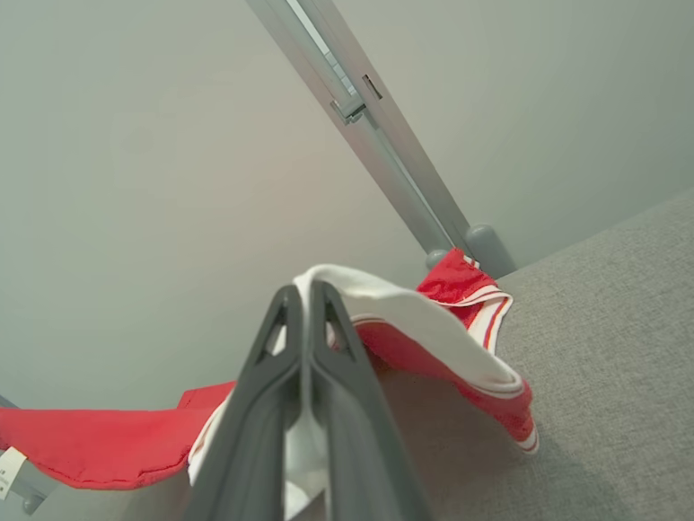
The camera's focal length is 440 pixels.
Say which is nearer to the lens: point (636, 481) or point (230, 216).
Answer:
point (636, 481)
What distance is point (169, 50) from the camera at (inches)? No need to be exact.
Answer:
21
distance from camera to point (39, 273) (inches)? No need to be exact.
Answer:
28
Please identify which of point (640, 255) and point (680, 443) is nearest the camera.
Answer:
point (680, 443)
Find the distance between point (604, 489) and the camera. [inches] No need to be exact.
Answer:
8
